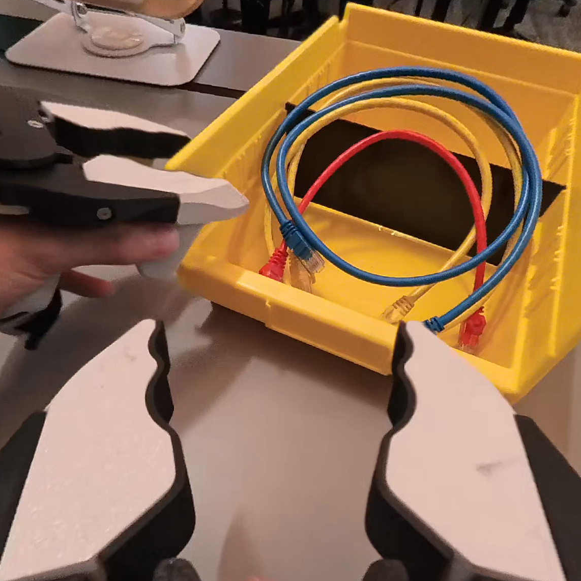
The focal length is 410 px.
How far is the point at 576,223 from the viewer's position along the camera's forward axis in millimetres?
238

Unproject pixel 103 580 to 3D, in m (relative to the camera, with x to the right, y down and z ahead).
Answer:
(-0.028, 0.044, 0.056)

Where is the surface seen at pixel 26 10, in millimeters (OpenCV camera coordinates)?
(-363, -373, 611)

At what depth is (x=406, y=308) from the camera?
0.27 meters

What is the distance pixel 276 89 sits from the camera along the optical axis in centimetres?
30.1

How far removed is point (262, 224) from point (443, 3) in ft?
6.02

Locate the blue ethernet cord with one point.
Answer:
(405,180)

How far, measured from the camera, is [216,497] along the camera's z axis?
0.20 metres

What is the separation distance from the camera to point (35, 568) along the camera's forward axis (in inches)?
2.13

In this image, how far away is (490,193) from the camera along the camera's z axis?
0.28m

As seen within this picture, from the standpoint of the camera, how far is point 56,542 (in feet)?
0.19

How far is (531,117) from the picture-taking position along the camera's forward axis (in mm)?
383
